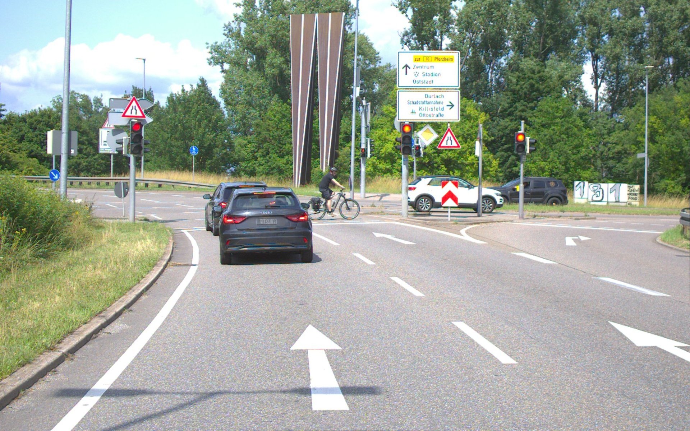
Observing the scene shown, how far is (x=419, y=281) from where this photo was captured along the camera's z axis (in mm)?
18279

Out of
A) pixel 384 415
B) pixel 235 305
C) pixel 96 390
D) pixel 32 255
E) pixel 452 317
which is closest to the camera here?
pixel 384 415

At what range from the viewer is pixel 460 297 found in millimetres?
16013

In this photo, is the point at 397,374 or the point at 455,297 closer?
the point at 397,374

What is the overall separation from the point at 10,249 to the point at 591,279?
343 inches

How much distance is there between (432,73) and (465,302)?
28.5m

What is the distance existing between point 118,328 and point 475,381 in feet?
15.8

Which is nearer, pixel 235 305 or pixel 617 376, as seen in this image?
pixel 617 376

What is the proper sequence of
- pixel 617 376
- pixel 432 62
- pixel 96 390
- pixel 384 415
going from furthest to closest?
1. pixel 432 62
2. pixel 617 376
3. pixel 96 390
4. pixel 384 415

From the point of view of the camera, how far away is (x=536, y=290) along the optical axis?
1709 centimetres

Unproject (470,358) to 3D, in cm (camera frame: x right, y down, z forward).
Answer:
(110, 126, 1058)

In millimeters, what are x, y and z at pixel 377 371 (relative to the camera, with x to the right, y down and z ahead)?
(286, 1296, 10022)

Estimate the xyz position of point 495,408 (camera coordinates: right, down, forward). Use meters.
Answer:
(1.04, 1.35, 8.44)

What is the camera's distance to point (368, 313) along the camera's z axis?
46.7ft

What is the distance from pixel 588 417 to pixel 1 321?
228 inches

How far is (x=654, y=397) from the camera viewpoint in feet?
29.0

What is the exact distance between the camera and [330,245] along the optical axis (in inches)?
1079

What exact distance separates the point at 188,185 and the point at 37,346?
63718 mm

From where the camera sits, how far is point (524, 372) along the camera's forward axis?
9816mm

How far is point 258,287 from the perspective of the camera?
17.8 m

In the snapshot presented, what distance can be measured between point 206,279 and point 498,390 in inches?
417

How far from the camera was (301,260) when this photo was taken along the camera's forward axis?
23.0 metres
